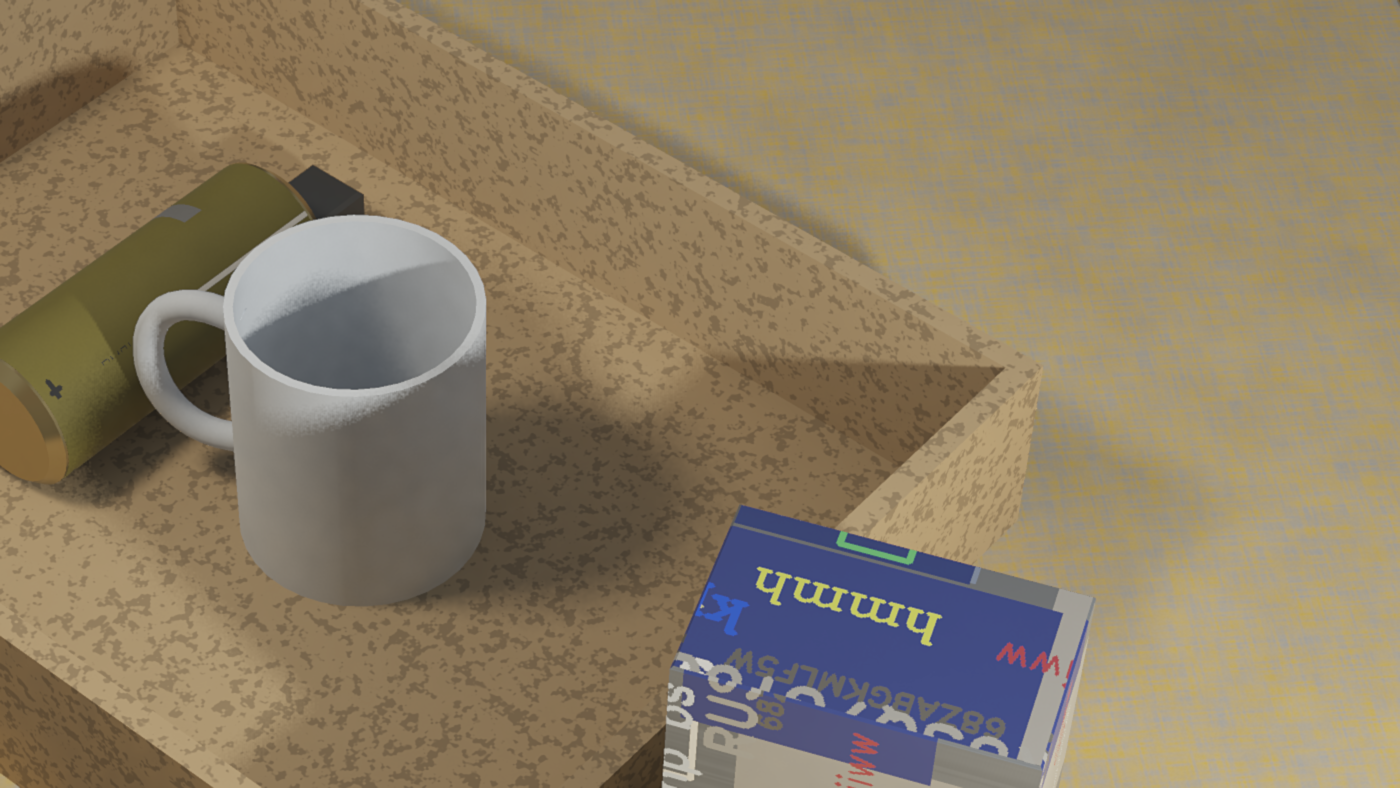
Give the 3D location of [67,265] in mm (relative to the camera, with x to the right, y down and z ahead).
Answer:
(-229, -47, 1216)

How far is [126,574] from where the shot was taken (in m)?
1.113

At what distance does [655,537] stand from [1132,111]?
29.8 centimetres

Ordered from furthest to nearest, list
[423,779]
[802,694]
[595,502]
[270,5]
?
[270,5] → [595,502] → [423,779] → [802,694]

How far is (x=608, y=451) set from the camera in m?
1.163

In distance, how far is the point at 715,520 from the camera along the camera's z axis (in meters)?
1.143

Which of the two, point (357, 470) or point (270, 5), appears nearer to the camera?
point (357, 470)

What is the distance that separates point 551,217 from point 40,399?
20.7 centimetres

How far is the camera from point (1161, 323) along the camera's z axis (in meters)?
1.225

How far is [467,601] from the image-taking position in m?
1.112

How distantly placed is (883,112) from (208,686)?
1.236 ft

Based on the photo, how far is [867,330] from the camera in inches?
44.63

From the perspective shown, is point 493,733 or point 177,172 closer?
point 493,733

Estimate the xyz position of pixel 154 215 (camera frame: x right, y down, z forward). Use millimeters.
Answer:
(-201, -66, 1237)

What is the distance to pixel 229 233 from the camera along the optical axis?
1.157 meters

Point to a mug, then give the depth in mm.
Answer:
(342, 455), 1057 mm

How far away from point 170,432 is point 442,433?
0.451 ft

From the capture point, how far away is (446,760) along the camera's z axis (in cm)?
106.5
